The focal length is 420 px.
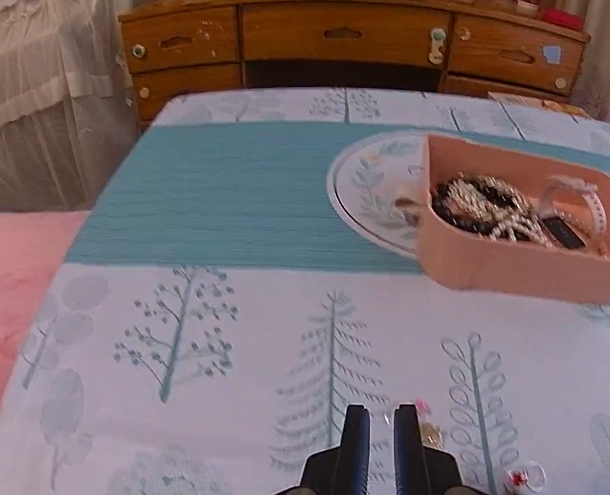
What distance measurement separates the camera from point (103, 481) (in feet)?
0.613

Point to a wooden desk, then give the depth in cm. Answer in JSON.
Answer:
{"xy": [354, 36], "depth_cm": 88.6}

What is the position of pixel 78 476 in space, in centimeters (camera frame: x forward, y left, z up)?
(18.9, 14.0, -12.4)

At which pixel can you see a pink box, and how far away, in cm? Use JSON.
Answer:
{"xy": [536, 275], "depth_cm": 24.4}

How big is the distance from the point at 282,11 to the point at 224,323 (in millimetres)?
860

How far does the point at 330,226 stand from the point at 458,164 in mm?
126

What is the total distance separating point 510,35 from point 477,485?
96.3 cm

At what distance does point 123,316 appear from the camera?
271mm

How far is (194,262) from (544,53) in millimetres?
941

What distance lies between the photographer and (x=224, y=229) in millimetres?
328

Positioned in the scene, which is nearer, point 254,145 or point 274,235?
point 274,235

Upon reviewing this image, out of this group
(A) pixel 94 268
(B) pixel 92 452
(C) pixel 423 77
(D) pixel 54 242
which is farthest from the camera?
(C) pixel 423 77

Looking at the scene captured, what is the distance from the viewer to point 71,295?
0.951 ft

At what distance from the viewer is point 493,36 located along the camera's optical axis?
80.8cm

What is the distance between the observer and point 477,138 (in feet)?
1.391

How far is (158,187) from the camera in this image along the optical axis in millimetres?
381

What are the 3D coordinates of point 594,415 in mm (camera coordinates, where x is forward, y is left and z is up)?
(187, -170, -98)

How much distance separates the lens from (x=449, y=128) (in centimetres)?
44.1

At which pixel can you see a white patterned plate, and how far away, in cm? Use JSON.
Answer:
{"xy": [367, 190], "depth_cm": 35.4}

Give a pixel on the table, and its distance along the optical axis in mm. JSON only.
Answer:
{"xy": [192, 352], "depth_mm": 246}

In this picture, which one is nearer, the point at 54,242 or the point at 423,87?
the point at 54,242
